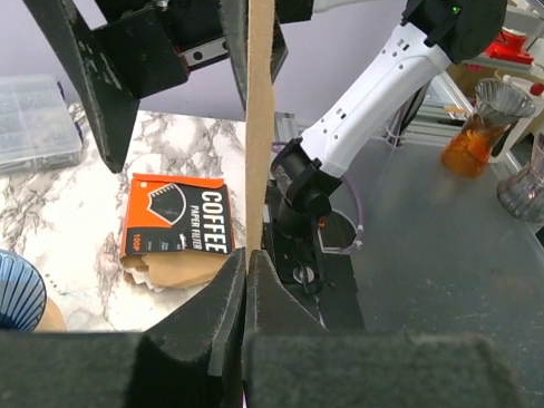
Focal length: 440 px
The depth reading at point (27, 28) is 71.0 cm.
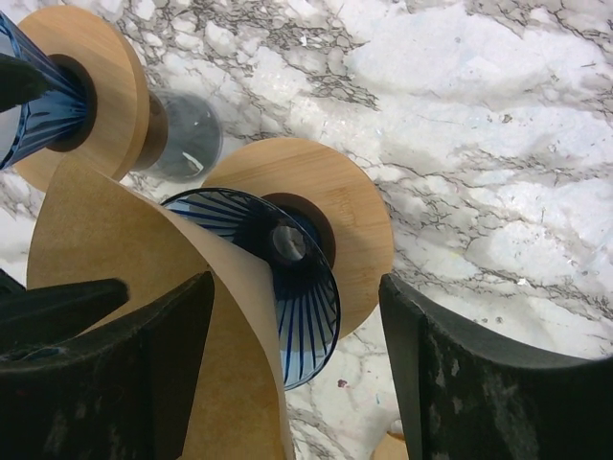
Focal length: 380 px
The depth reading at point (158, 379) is 9.7 cm.
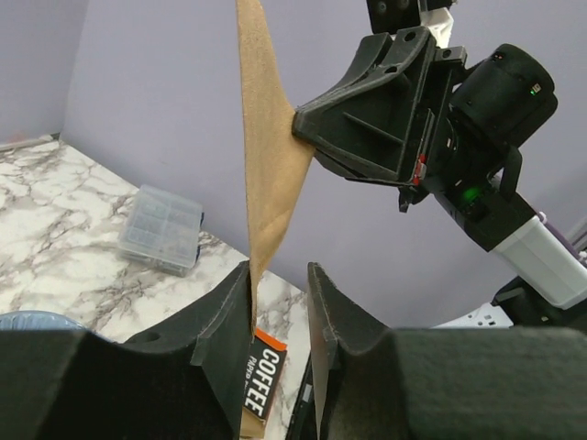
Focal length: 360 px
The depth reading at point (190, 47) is 70.2 cm.
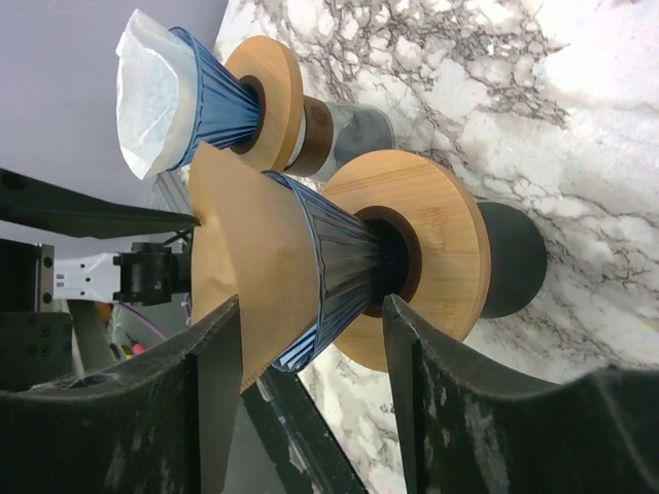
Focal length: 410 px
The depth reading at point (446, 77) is 34.8 cm.
